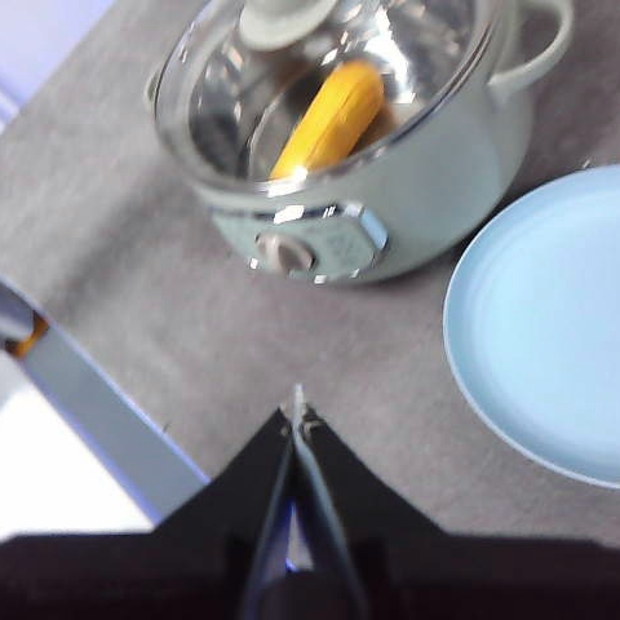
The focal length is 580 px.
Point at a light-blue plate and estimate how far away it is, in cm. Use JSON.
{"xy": [594, 322], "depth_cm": 35.4}
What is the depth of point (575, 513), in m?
0.32
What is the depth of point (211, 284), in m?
0.52
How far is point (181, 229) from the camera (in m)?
0.56
